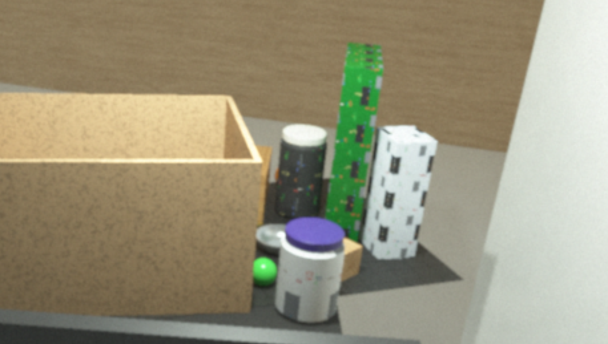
The box seen at (397, 191) is how far from the camera (centimetres)? Number only. 106.8
How much distance separates the camera from the surface at (105, 205) (centimetres)? Number only. 81.8
How far apart are the jar seen at (301, 172) and the box seen at (397, 191) in real space, point to point (centimetres)? Number only. 18.5
For the ball seen at (264, 271) and the jar seen at (301, 172), whose distance to the camera is larger? jar
From the camera's viewpoint, is the surface at (97, 339) closer in than the surface at (317, 161)? Yes
i need the depth for the surface at (217, 100)
Give it in centimetres. Number only. 110.4
Is the surface at (27, 300) nearer to the point the photo was taken from than the surface at (322, 145)? Yes
How much distance separates the camera from the surface at (399, 214) (centimetres)? Number only. 108.6
